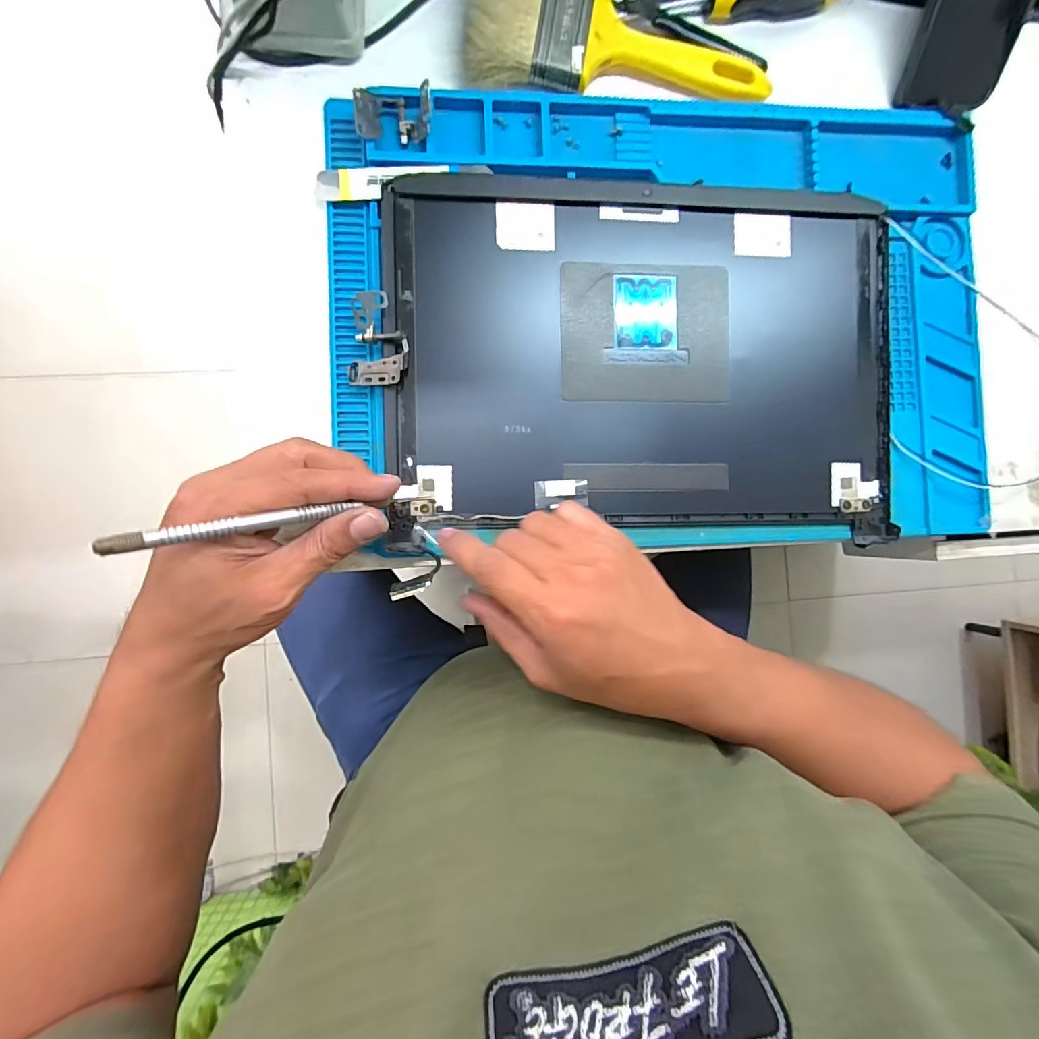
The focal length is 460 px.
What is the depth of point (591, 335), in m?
0.324
